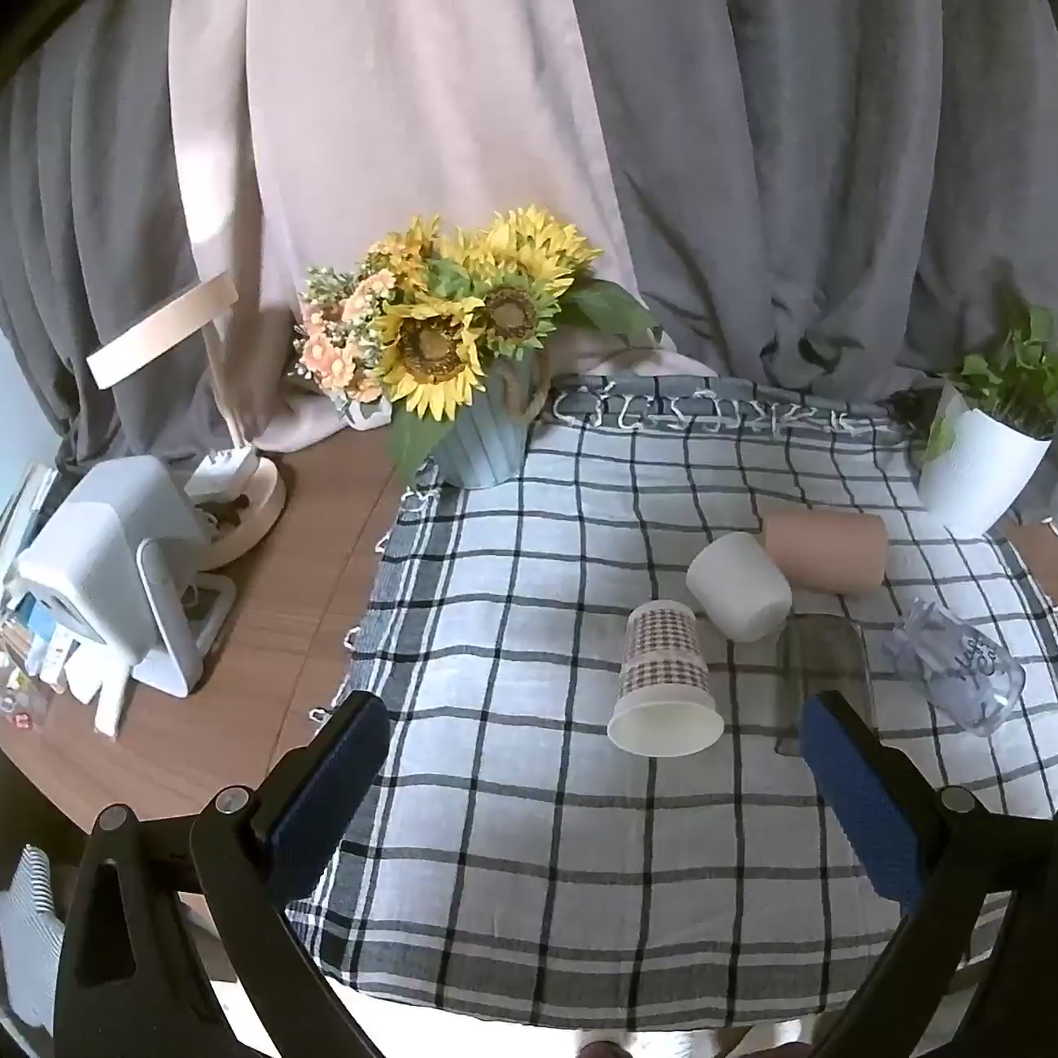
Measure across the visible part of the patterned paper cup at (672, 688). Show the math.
Physical size ~ 10.5 cm
Endpoints: (659, 757), (689, 609)
Size in pixels = sqrt((689 - 659)**2 + (757 - 609)**2) = 151 px
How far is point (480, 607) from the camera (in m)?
0.406
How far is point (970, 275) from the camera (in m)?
0.385
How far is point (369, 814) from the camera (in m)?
0.287
